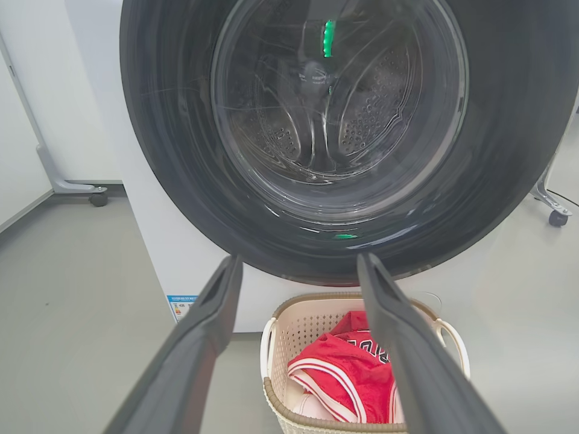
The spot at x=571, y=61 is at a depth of 10.6in.
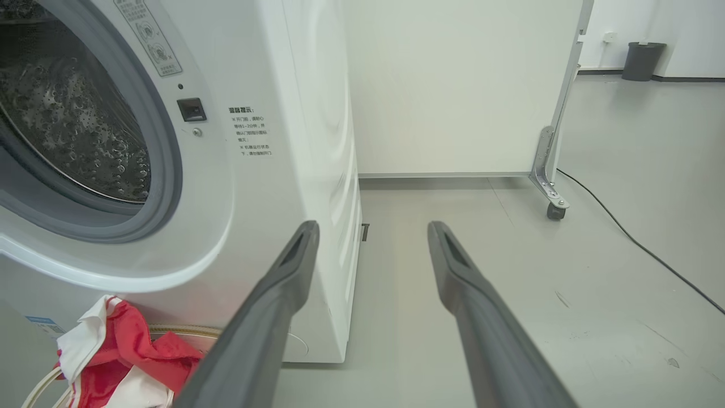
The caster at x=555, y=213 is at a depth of 31.4in.
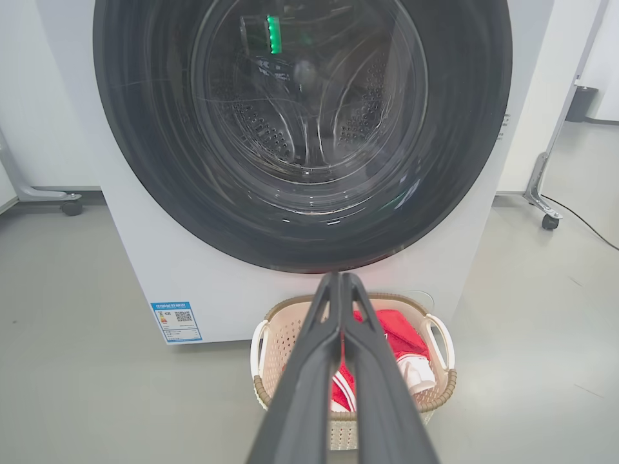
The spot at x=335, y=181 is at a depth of 19.4in.
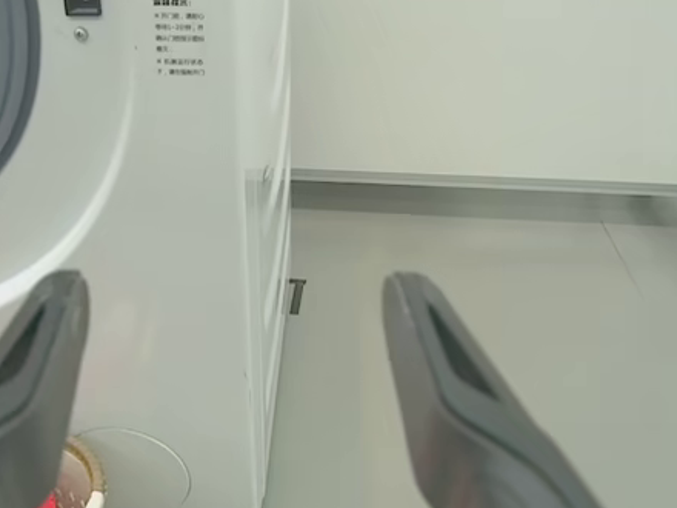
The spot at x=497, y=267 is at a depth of 43.1in.
